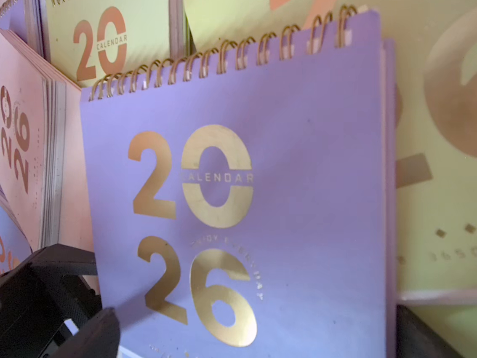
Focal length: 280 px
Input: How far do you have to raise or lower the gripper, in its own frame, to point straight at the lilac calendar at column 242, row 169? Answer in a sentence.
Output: Jog 1.7 inches up.
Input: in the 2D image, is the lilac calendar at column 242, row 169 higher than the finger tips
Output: Yes.
